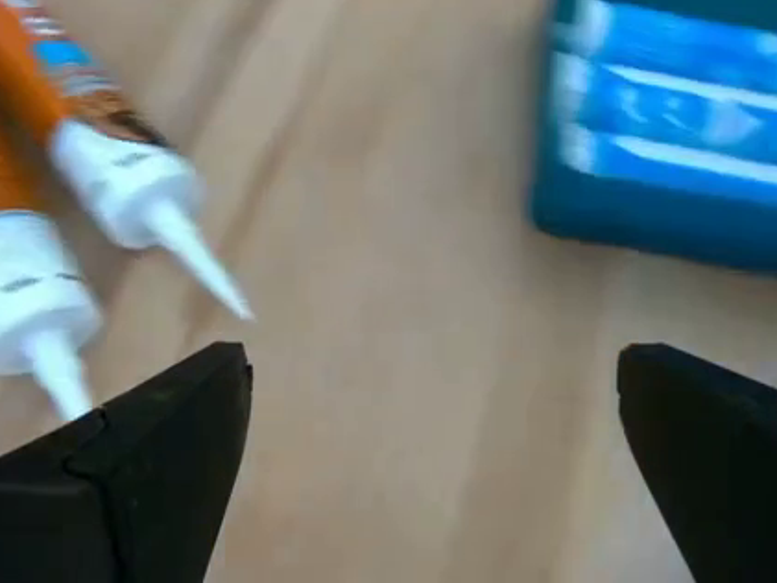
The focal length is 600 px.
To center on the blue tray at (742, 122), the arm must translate right.
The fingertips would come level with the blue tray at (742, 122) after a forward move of 204 millimetres.
